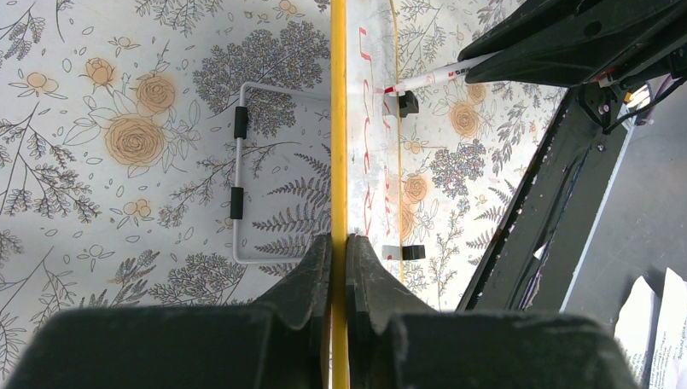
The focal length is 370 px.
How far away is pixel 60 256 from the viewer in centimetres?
25.5

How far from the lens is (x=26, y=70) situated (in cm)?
25.7

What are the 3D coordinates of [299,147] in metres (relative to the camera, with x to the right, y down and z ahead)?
(-0.040, -0.042, 0.331)

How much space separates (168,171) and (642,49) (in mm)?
326

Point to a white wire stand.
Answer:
[237,203]

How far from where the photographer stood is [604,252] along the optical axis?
49.1 centimetres

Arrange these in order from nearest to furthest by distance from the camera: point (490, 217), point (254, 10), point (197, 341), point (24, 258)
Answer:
point (197, 341) < point (24, 258) < point (254, 10) < point (490, 217)

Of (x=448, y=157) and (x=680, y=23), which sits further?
(x=448, y=157)

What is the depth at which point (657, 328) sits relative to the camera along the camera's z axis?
516 millimetres

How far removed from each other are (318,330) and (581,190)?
524mm

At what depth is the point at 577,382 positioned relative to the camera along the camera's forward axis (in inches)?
1.18

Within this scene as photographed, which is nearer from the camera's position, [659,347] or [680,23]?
[680,23]

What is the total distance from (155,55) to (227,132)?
7.9cm

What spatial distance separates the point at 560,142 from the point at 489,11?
0.191 meters

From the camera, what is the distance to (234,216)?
11.80 inches

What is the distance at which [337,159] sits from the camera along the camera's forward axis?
14.0cm

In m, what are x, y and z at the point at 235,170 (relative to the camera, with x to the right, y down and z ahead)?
(-0.089, -0.020, 0.306)

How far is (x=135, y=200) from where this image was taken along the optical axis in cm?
27.6
